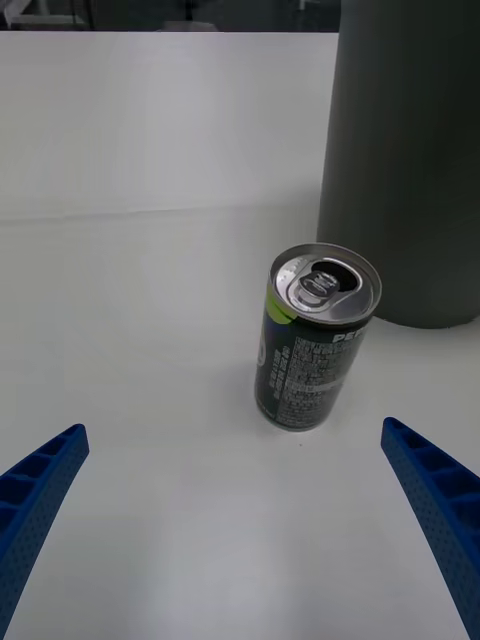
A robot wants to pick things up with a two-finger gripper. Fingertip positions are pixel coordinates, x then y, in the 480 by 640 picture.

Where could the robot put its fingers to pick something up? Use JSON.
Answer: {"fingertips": [[244, 305], [386, 341]]}

